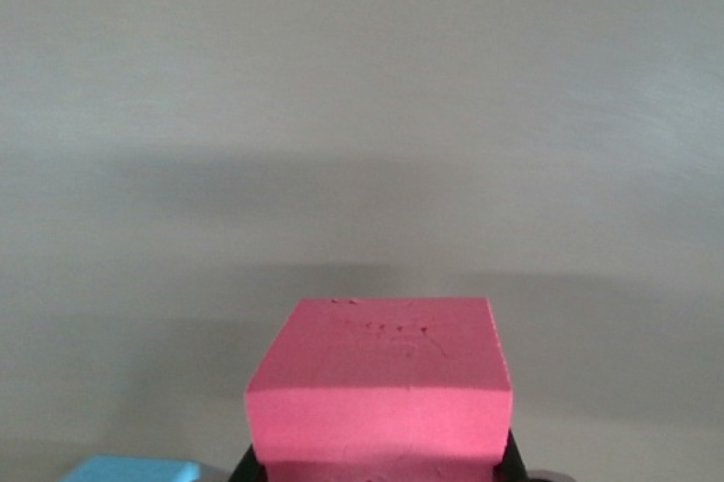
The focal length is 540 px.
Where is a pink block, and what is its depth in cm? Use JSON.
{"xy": [380, 398], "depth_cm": 12.2}
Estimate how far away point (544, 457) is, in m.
0.272
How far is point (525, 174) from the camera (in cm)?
25.0
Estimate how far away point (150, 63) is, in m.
0.254
